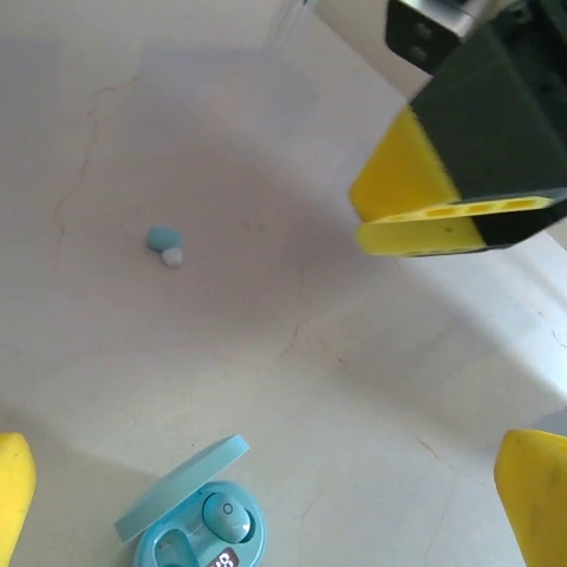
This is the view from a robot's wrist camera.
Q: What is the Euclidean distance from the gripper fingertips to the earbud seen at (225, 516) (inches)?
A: 4.5 in
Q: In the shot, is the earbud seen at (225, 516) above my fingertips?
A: No
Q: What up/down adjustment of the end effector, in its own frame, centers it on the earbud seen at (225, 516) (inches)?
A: 3.8 in down
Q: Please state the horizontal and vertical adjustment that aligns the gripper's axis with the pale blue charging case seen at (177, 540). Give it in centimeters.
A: 3.3 cm left / 10.0 cm down
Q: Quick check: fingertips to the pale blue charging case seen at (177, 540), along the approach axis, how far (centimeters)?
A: 5.1 cm
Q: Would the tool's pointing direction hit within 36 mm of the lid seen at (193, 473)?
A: No
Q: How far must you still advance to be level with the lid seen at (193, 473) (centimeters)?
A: 5.1 cm
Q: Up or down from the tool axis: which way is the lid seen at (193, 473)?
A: Down
